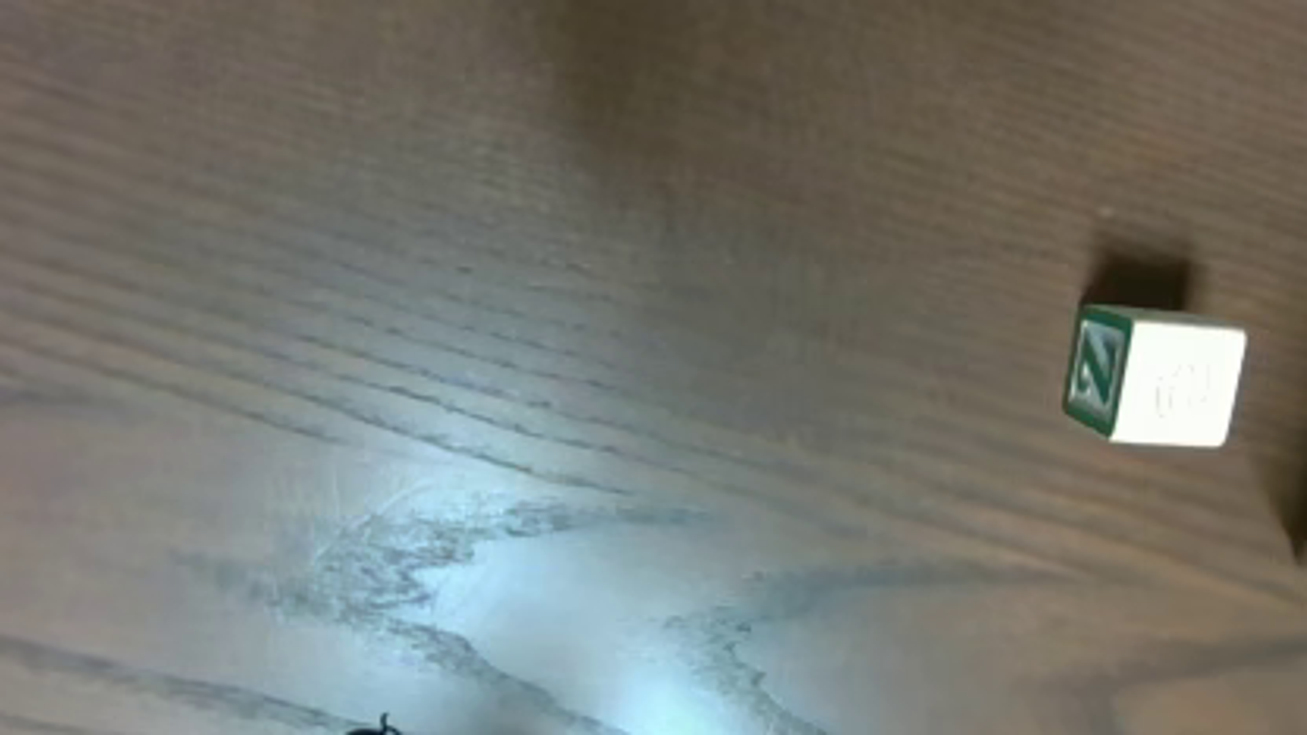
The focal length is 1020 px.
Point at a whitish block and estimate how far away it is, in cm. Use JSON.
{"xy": [1154, 365], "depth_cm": 23.9}
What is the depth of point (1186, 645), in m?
0.30
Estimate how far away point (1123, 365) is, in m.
0.24
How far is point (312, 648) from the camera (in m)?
0.26
